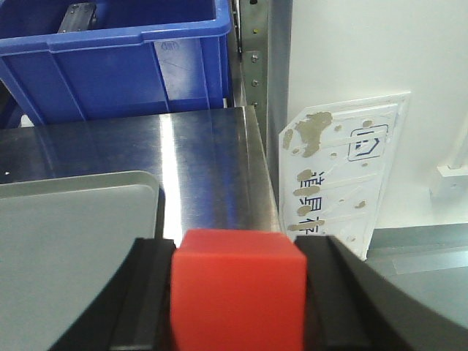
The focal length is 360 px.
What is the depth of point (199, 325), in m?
0.077
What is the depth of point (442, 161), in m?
1.017
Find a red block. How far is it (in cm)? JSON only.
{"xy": [235, 267], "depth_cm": 8.5}
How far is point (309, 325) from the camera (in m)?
0.077
